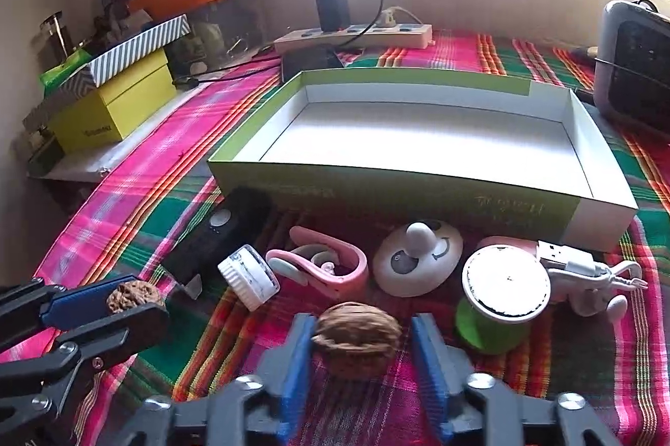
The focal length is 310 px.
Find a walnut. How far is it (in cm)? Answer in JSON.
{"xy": [355, 337], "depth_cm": 10.7}
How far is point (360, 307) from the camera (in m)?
0.11
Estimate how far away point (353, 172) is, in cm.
15.1
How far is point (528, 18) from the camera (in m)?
0.40
